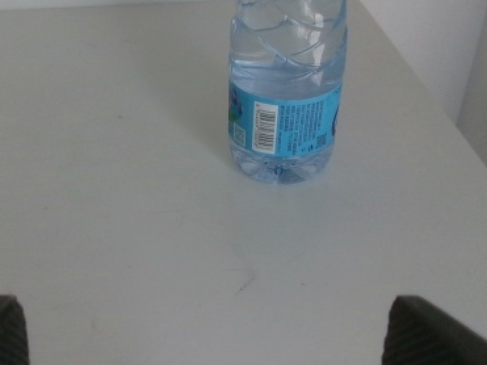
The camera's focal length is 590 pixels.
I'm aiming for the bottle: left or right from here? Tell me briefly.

From what I can see, right.

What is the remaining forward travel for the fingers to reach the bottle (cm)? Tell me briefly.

Roughly 21.7 cm ahead of the tips.

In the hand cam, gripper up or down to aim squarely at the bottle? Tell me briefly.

Go up.

